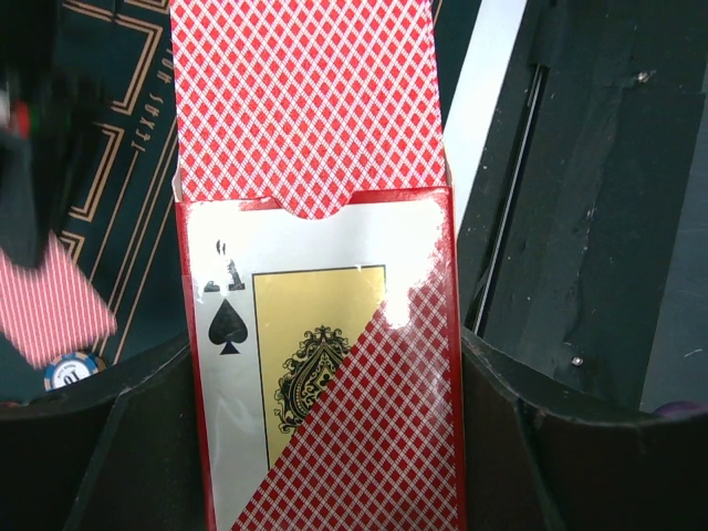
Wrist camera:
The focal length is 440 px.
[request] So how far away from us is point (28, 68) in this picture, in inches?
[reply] 7.4 inches
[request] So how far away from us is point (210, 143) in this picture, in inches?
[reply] 4.0 inches
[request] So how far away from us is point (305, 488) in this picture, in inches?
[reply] 4.0 inches
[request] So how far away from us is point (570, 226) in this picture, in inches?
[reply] 13.7 inches
